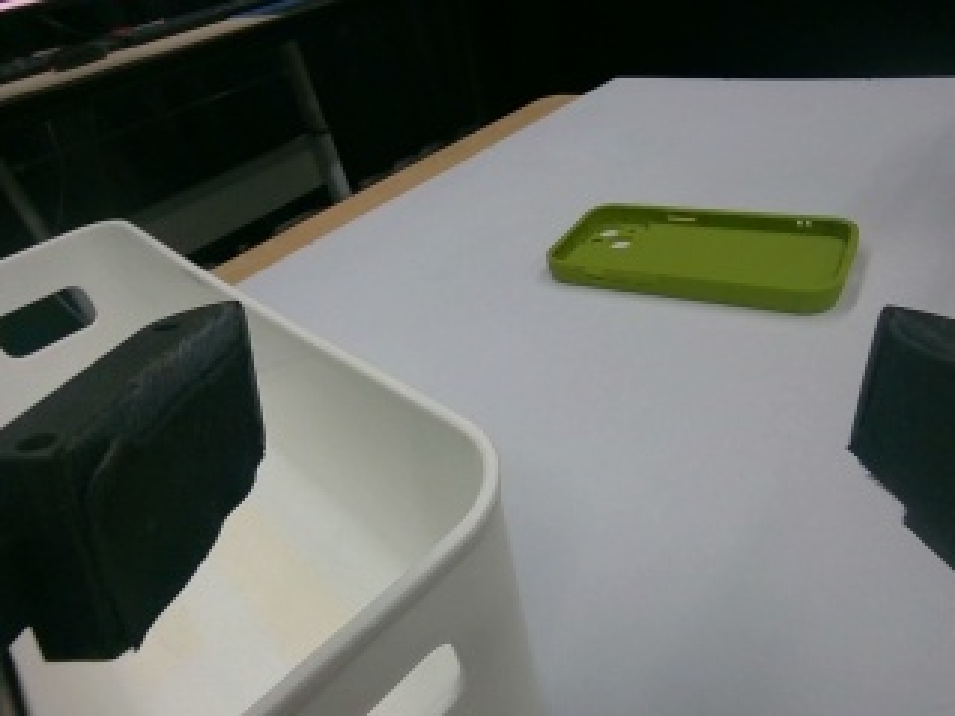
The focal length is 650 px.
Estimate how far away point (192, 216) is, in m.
1.698
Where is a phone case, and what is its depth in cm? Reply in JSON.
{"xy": [753, 261], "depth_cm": 33.7}
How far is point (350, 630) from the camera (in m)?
0.101
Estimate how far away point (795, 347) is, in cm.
27.9
